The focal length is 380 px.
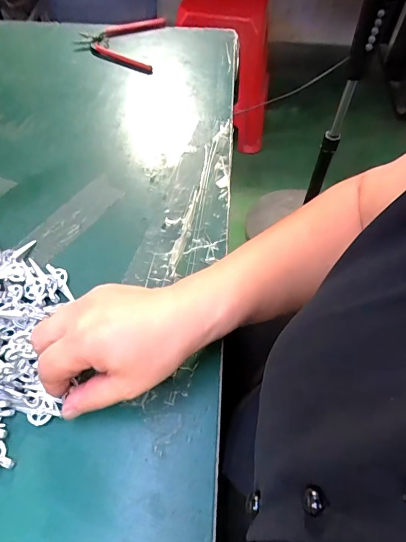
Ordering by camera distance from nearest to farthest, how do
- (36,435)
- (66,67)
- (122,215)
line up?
(36,435) < (122,215) < (66,67)

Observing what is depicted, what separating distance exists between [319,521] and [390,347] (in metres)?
0.077

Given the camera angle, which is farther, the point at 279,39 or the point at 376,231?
the point at 279,39

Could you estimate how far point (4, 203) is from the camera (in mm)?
408

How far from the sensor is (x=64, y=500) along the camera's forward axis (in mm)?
258

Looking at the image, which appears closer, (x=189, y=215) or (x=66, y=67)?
(x=189, y=215)

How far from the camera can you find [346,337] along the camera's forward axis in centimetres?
18.9

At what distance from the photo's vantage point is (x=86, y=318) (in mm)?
244

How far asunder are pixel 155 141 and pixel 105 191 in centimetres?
9.9

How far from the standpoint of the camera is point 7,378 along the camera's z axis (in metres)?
0.284

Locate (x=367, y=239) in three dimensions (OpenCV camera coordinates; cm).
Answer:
(9.6, -1.8, 22.2)

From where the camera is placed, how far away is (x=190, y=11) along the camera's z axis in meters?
1.191

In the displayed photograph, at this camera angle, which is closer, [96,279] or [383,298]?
[383,298]

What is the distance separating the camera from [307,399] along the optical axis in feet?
0.618

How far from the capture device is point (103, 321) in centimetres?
24.3

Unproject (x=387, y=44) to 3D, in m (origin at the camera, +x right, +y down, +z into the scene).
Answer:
(0.976, -1.199, 2.025)

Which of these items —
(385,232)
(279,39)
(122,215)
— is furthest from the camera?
(279,39)

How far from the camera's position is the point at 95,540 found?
24.6 centimetres

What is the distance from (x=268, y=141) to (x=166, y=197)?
4.460 ft

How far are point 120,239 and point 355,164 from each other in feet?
5.482

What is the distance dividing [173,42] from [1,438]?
58.5 centimetres

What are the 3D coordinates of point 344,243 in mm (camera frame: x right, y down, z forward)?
(111, -22, 302)

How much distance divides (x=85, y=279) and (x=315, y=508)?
0.266 metres
